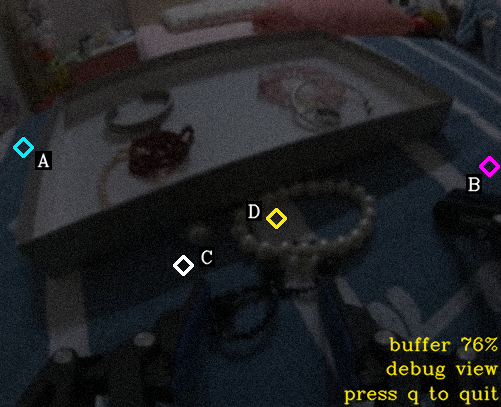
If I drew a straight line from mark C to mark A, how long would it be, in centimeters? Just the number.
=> 26.1
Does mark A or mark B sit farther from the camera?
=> mark A
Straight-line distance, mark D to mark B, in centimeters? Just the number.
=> 19.2
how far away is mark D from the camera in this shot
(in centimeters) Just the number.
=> 15.5
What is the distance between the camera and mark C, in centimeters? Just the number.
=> 13.9
